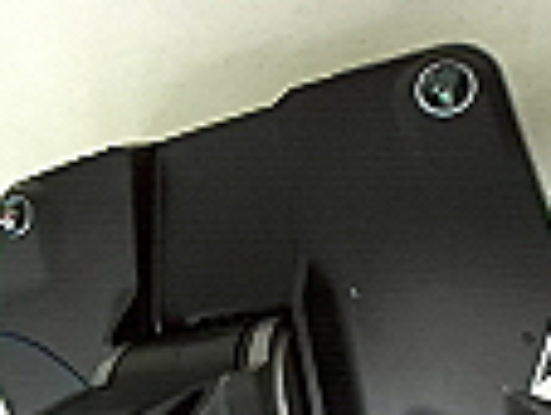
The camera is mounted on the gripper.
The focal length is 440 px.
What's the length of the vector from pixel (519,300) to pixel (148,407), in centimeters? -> 31.2 centimeters
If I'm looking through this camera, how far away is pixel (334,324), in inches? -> 16.0 inches
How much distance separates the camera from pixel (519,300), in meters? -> 0.369 meters
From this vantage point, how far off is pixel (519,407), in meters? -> 0.105 meters
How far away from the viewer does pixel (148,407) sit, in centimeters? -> 32.3 centimeters
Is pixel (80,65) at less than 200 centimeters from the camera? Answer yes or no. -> yes
